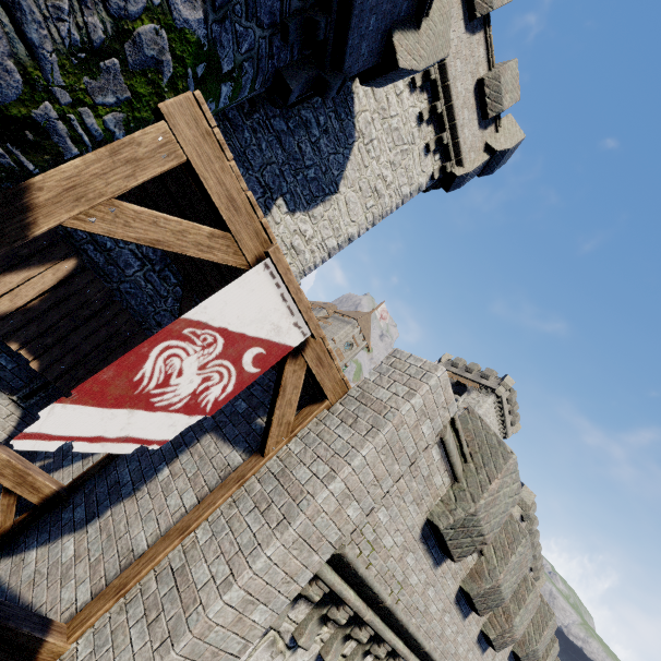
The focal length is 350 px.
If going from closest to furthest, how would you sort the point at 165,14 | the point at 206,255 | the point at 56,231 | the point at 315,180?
the point at 206,255 < the point at 165,14 < the point at 56,231 < the point at 315,180

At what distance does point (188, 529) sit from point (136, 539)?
0.88 m

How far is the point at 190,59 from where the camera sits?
5.50 metres

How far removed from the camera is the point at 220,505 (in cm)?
449

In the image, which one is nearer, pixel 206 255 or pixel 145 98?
pixel 206 255

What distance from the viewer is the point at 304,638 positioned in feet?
16.5

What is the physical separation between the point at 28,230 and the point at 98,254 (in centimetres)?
559

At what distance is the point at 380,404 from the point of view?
4.78 metres

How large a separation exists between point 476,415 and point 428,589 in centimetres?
330

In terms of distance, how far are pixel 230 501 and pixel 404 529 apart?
2.67 meters

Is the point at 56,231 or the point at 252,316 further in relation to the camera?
the point at 56,231

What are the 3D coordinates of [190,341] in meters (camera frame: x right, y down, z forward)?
(-1.42, 0.12, 3.53)

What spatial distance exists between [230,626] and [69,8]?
23.6ft

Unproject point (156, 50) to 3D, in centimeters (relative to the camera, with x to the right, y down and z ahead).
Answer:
(-251, -403, 507)

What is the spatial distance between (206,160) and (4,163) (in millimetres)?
3598

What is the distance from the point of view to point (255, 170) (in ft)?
29.9

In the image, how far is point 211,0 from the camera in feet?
16.7

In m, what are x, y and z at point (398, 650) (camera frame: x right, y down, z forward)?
(1.27, 5.96, 6.44)

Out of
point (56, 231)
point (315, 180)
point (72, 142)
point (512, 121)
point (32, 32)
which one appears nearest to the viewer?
point (32, 32)

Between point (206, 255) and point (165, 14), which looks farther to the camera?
point (165, 14)

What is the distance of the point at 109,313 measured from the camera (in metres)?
7.58

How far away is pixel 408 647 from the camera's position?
6.82m

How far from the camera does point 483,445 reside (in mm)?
6161
